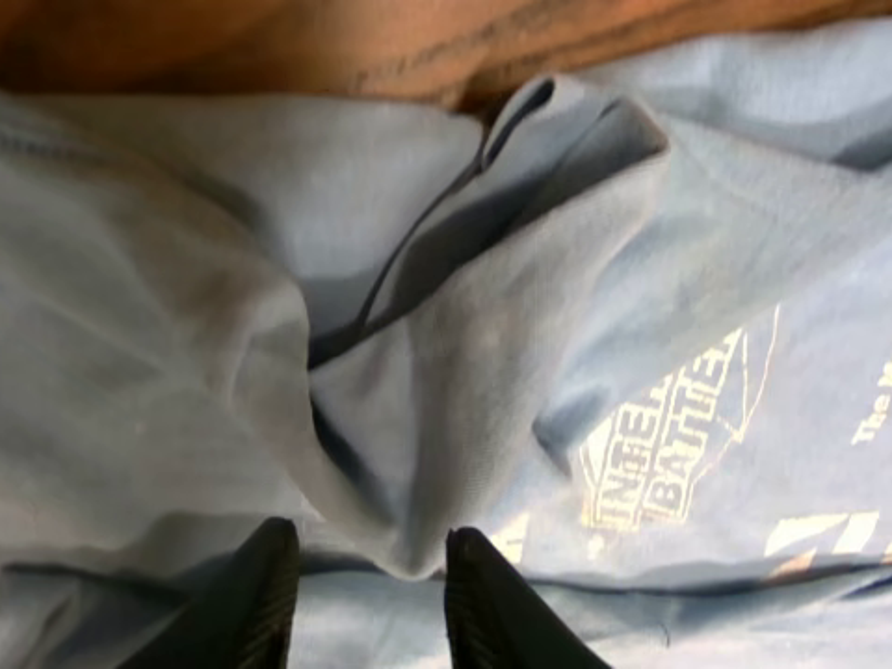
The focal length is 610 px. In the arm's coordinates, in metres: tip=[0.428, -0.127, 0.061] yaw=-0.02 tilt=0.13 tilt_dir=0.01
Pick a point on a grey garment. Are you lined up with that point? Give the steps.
Grey garment: pixel (69, 281)
Where the gripper would land: (341, 373)
Offset right in the image ~ -0.058 m
Offset up in the image ~ 0.026 m
Image right, in the arm's axes = (cos(yaw), sin(yaw)) = (cos(-0.02), sin(-0.02)) = (1.000, -0.020)
Image up, in the arm's axes = (-sin(yaw), cos(yaw)) = (0.020, 1.000)
Move = offset right * image right + offset up * image up = -0.058 * (1.000, -0.020) + 0.026 * (0.020, 1.000) = (-0.057, 0.027) m
Target = tip + move = (0.428, -0.127) + (-0.057, 0.027) = (0.371, -0.100) m
Length of the move = sqrt((-0.057)**2 + 0.027**2) = 0.063 m
Lined up (within 0.02 m)? 0.063 >= 0.02, so no
